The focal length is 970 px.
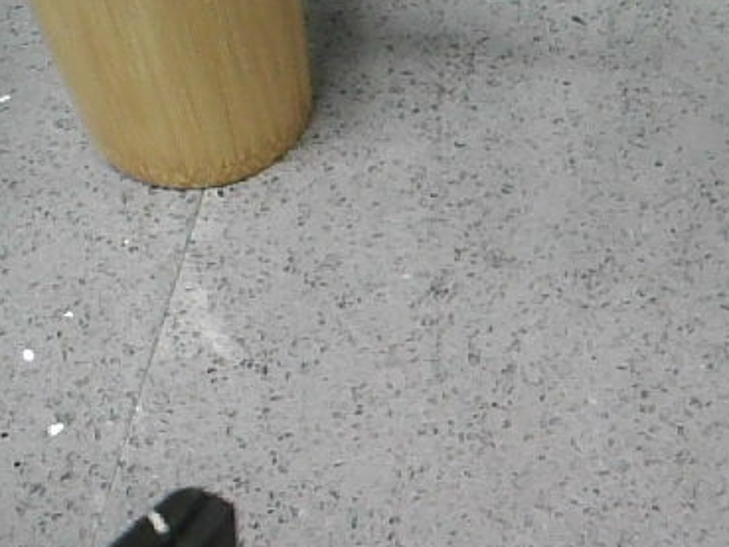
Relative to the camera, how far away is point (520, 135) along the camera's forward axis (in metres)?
0.345

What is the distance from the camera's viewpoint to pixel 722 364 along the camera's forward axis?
0.291m

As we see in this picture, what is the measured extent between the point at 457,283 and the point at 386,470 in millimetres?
67

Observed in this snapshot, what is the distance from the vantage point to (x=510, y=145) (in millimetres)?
343

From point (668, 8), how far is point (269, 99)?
0.168m

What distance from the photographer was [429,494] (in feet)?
0.904

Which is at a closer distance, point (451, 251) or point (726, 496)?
point (726, 496)

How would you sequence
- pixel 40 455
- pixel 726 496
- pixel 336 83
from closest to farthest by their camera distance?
pixel 726 496, pixel 40 455, pixel 336 83

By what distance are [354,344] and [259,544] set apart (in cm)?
6.6

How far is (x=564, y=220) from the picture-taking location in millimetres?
324

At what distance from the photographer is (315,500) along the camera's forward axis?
0.909 feet

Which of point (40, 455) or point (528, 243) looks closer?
point (40, 455)

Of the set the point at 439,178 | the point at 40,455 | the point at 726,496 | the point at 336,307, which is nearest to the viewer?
the point at 726,496

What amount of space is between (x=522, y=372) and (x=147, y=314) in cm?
11.8

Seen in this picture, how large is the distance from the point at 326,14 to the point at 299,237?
10.5 cm

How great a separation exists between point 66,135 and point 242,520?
0.158 meters

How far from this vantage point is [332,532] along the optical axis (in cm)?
27.2

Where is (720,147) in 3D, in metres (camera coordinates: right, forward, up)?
(0.127, 0.337, 0.045)

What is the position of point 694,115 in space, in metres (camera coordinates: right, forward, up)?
(0.120, 0.346, 0.058)

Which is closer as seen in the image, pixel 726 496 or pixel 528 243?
pixel 726 496

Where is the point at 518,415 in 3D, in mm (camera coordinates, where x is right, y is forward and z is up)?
(46, 287, -43)

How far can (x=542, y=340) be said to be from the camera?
0.300 meters

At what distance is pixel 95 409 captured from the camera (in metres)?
0.297
